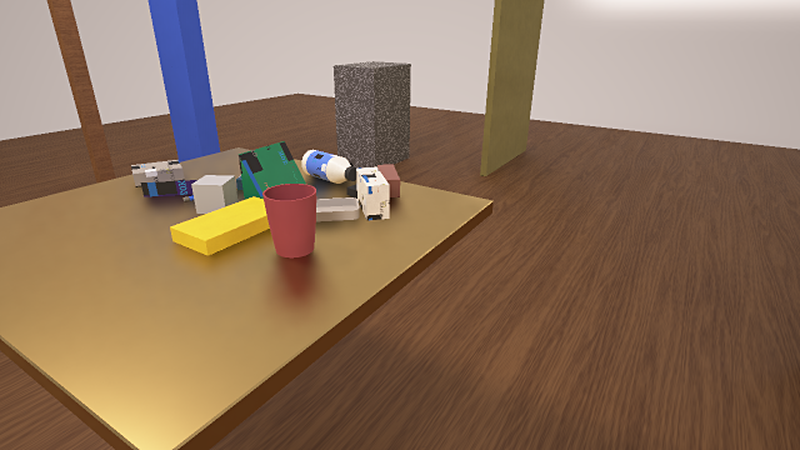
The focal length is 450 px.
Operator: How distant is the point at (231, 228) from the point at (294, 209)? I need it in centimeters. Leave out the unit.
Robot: 13.8
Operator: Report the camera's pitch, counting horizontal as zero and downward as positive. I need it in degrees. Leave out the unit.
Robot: 24
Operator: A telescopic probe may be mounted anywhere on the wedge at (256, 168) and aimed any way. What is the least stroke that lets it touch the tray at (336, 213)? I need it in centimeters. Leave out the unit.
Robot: 5.8
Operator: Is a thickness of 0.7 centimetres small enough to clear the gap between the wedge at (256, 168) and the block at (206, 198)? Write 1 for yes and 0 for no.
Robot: 1
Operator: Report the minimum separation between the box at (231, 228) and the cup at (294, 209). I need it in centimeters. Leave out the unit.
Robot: 5.8
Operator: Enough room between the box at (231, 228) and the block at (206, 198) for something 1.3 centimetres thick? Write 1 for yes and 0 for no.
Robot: 1
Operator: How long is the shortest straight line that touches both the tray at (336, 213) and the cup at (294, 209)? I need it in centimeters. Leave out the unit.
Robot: 7.3
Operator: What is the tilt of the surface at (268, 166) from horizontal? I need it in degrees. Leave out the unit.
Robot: 60
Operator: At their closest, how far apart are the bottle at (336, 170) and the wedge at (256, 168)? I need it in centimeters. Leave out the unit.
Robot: 5.1
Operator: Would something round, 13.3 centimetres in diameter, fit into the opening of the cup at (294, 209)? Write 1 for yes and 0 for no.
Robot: 0
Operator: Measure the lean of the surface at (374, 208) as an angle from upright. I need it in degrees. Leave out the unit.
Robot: 0
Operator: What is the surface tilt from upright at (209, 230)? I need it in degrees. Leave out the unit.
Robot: 89
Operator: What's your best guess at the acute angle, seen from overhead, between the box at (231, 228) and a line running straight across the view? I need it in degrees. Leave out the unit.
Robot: 57
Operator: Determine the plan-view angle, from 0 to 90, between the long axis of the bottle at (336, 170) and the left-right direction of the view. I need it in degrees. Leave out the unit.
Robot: 41
